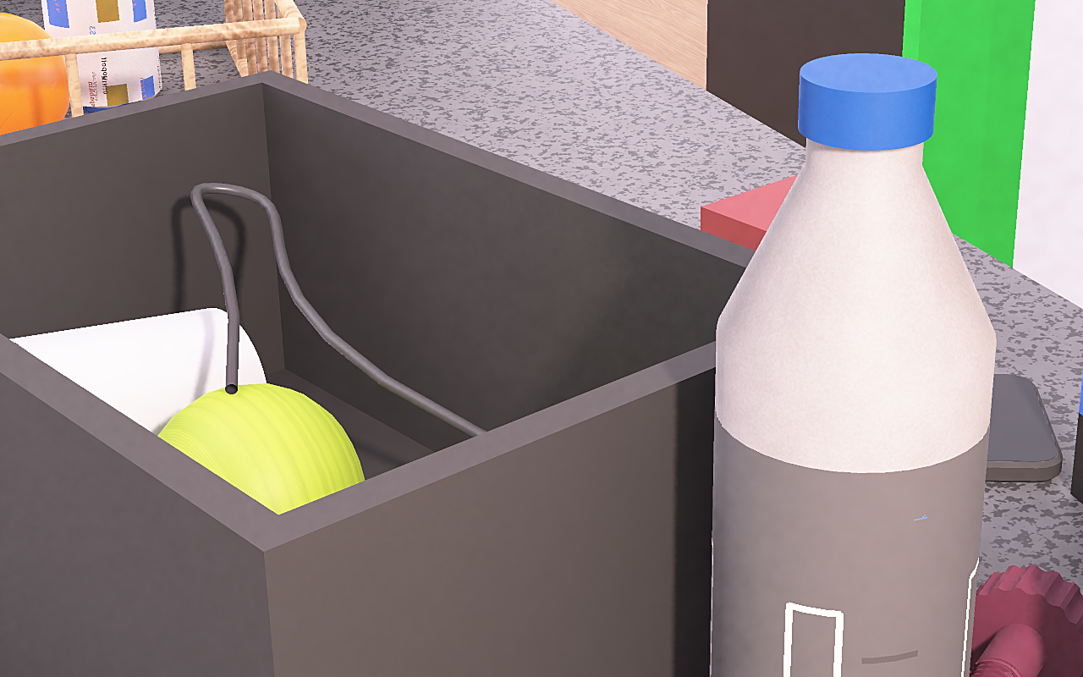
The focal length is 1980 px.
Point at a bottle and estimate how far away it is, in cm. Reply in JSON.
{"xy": [852, 404], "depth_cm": 43.5}
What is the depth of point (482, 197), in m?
0.647
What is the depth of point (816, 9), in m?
3.390
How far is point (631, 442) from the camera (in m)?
0.488
